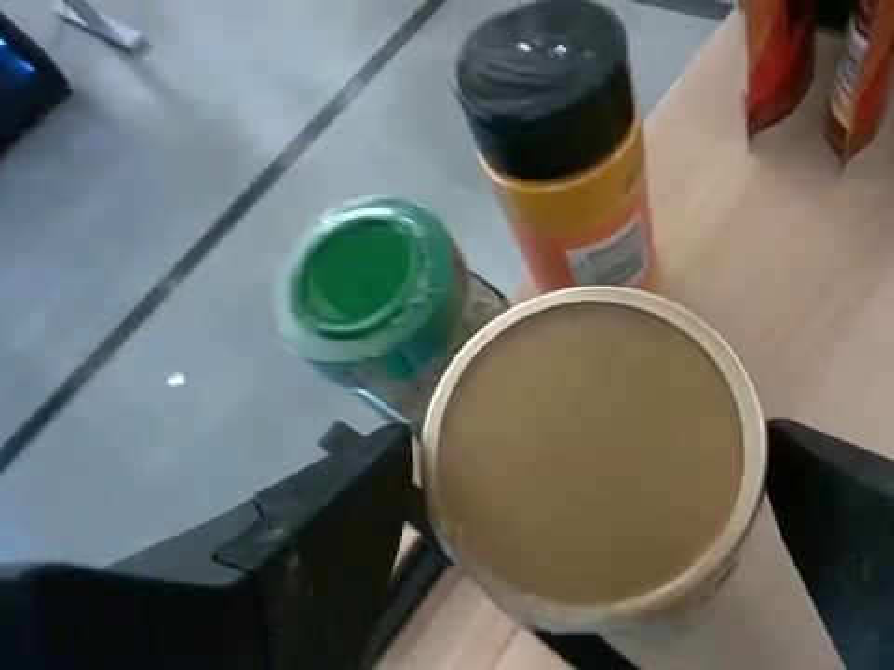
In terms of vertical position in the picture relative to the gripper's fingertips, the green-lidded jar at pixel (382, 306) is further up.
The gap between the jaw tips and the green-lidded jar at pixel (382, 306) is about 2 inches.
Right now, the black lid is 3 inches from the gripper tips.
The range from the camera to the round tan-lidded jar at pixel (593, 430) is 4 inches.
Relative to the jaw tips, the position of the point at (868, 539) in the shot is lower.
